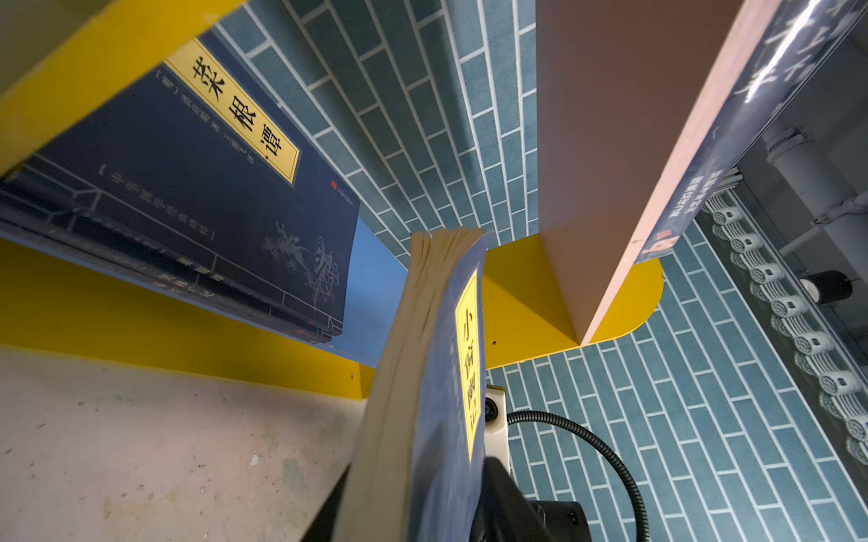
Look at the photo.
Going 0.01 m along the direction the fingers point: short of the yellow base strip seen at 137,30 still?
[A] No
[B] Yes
[B]
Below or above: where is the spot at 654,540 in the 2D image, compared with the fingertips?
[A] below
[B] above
[A]
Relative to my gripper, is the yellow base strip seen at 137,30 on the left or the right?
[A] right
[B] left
[B]
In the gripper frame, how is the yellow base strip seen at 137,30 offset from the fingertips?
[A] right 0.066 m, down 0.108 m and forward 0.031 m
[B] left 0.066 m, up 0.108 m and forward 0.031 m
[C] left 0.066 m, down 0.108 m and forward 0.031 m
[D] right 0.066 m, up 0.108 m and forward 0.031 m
[B]
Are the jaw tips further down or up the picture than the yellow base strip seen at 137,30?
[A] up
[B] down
[B]
